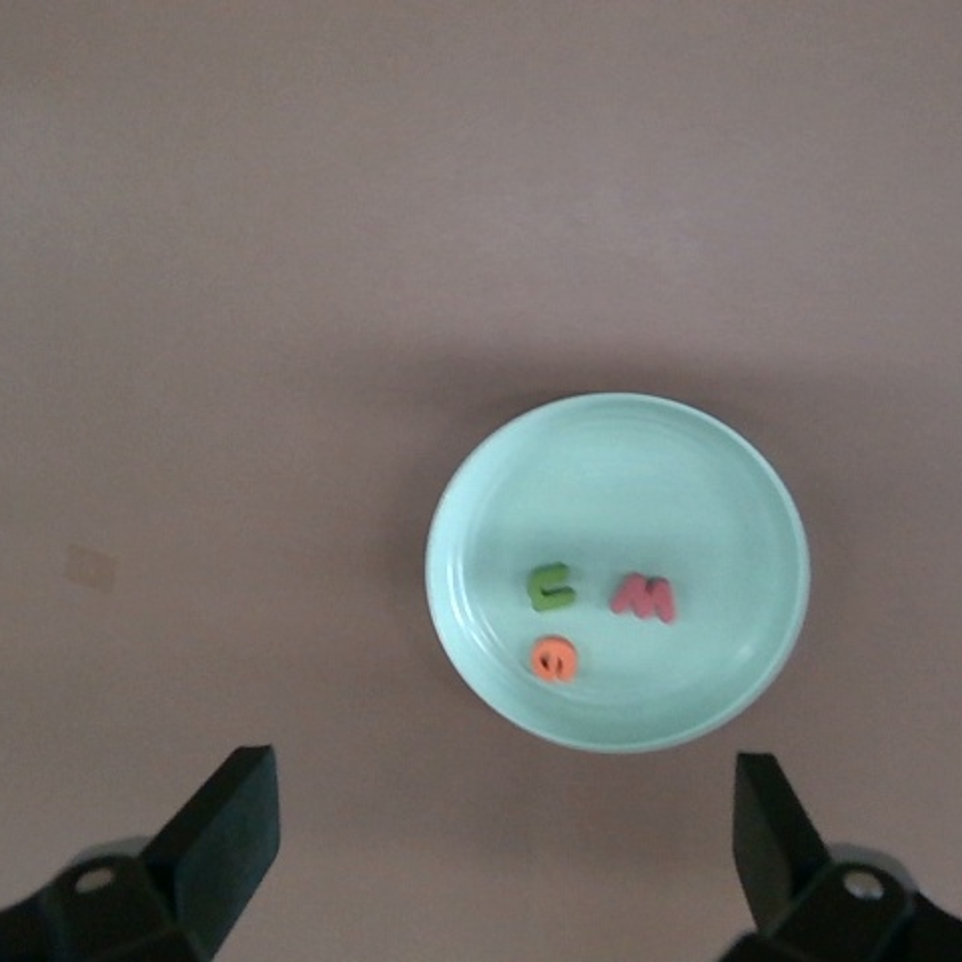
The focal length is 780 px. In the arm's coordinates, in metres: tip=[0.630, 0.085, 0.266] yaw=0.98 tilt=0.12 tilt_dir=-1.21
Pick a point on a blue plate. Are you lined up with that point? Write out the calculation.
Blue plate: pixel (610, 486)
Spot straight below the gripper: (572, 492)
Error right in the image ≈ 0.021 m
Error up in the image ≈ 0.003 m
Image right, in the arm's axes = (cos(yaw), sin(yaw)) = (cos(0.98), sin(0.98)) = (0.557, 0.830)
Image up, in the arm's axes = (-sin(yaw), cos(yaw)) = (-0.830, 0.557)
Move = error right * image right + error up * image up = 0.021 * (0.557, 0.830) + 0.003 * (-0.830, 0.557) = (0.009, 0.019) m
Goal = tip + move = (0.630, 0.085) + (0.009, 0.019) = (0.639, 0.104) m
Length of the move = sqrt(0.009^2 + 0.019^2) = 0.021 m
Lined up (within 0.02 m)? 0.021 >= 0.02, so no
